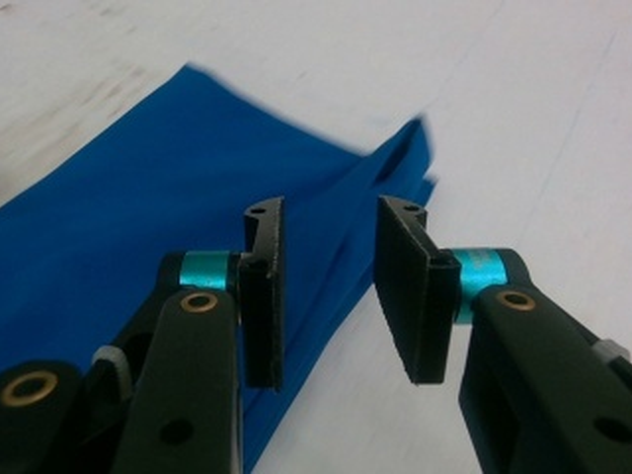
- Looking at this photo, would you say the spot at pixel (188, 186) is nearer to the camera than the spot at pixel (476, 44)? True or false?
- true
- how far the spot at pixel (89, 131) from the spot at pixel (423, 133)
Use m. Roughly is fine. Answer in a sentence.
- The straight-line distance between the spot at pixel (89, 131) and the spot at pixel (423, 133) is 0.18 m.
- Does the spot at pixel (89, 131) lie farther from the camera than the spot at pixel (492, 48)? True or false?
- false
